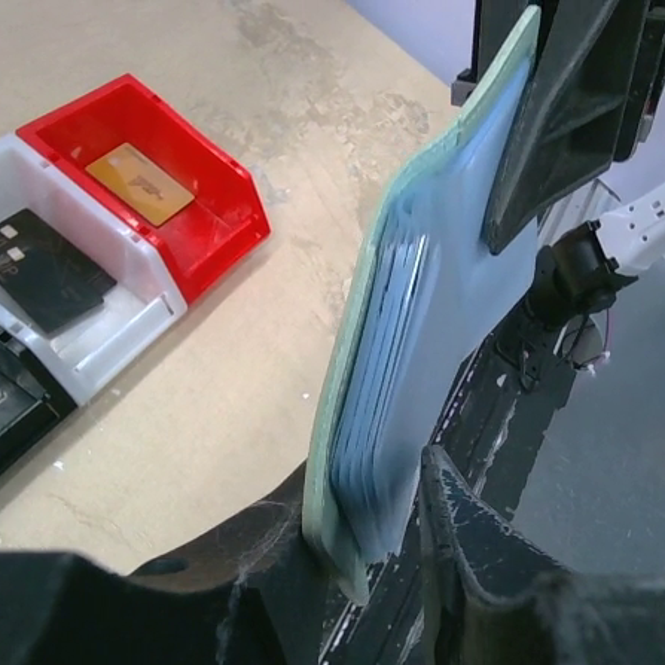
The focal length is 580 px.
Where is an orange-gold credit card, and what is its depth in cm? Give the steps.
Location: (127, 171)
Edges: (106, 155), (176, 212)
Apparent size = √((176 - 106)² + (212 - 155)²) = 90 px
Physical size ≈ 8.6 cm
Depth = focal length × physical size / apparent size = 580 × 8.6 / 90 = 55.4 cm
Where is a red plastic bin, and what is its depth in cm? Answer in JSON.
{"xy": [222, 223], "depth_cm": 58.3}
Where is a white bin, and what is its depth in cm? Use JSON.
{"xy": [5, 179], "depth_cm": 46.4}
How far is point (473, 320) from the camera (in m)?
0.185
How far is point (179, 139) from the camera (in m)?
0.537
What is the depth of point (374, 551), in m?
0.134
